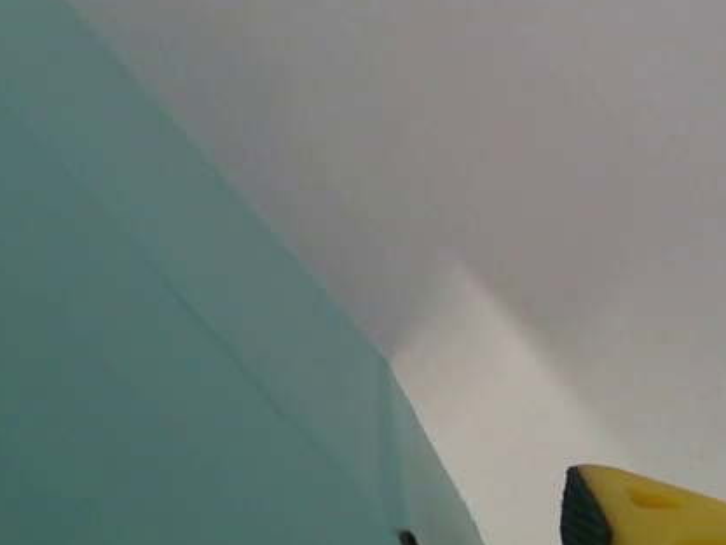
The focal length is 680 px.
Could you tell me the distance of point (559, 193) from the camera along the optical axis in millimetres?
193

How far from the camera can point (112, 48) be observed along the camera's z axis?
0.651 feet

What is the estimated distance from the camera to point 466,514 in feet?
0.645

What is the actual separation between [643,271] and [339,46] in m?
0.109

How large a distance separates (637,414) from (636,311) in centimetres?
3.0

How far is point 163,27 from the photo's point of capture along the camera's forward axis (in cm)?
19.7

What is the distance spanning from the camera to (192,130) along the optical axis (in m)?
0.197

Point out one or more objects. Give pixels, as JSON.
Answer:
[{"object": "teal card", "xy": [61, 351]}]

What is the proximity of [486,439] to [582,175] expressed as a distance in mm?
81

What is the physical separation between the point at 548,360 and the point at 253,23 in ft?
0.424

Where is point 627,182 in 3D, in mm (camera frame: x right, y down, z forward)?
(77, -26, 192)

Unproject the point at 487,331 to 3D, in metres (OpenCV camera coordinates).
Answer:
(0.036, 0.017, 0.196)

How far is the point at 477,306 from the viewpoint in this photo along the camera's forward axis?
0.196 meters

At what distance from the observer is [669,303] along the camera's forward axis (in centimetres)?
19.3

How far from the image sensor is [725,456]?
194mm
